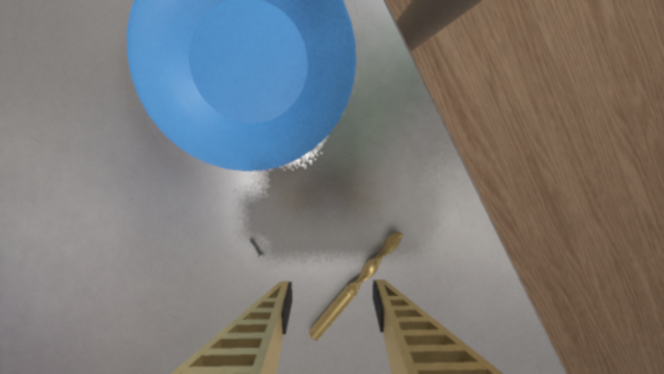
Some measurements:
Relative to the camera, the bolt at (256, 248) sits at a depth of twenty-five centimetres.
The distance between the lens and pixel (193, 9) is twenty-one centimetres.
The range from the camera to the plate at (243, 75) is twenty-two centimetres.
In this photo, of pixel (518, 17) and pixel (239, 133), the one closer to the camera is pixel (239, 133).
From the camera's viewpoint, the farther of pixel (82, 58) and pixel (644, 107) is pixel (644, 107).
